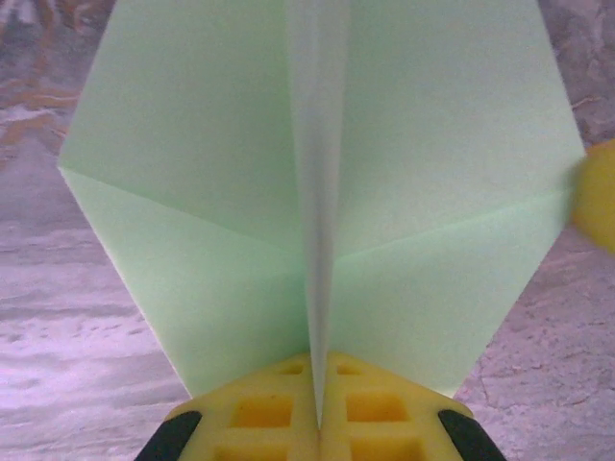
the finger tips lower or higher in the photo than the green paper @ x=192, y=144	lower
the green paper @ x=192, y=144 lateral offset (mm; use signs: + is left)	28
